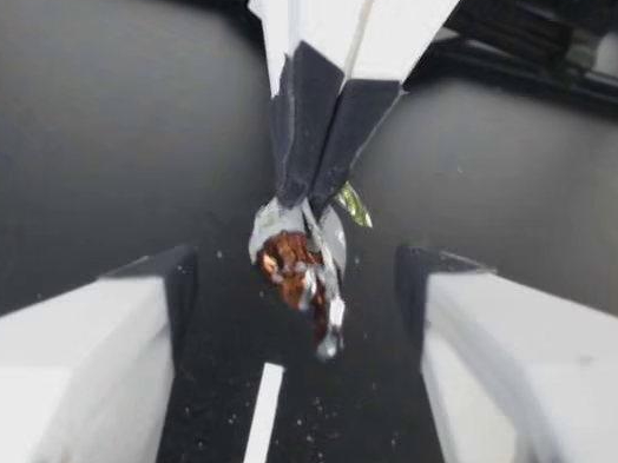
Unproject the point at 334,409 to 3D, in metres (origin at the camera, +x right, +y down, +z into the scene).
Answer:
(0.012, 0.083, 0.350)

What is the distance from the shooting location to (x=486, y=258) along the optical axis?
44.4 cm

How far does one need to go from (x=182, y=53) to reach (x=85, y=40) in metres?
0.066

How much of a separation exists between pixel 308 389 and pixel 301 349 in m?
0.023

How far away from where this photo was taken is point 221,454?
323 millimetres

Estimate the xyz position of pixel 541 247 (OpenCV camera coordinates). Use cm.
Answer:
(14.3, 1.0, 46.1)

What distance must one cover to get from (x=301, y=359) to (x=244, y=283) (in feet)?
0.175

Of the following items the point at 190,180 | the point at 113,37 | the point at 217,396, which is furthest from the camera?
the point at 113,37

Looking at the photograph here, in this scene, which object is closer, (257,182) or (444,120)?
(257,182)

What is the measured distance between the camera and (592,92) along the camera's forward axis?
605 millimetres

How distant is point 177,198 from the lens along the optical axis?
42.6cm

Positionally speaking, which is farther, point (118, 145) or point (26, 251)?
point (118, 145)

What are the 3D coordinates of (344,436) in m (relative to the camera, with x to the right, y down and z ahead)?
(0.016, 0.093, 0.341)

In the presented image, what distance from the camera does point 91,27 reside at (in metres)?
0.528

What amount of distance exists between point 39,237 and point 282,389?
148mm

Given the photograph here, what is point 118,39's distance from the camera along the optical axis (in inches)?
20.62

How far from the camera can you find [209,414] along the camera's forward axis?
33.5 cm

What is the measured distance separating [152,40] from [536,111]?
289mm

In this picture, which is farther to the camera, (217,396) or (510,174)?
(510,174)

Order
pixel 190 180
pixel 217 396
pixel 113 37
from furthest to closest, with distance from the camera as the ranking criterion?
pixel 113 37 > pixel 190 180 > pixel 217 396

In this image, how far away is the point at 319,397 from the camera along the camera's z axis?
0.353 meters

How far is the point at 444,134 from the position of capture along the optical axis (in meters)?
0.524
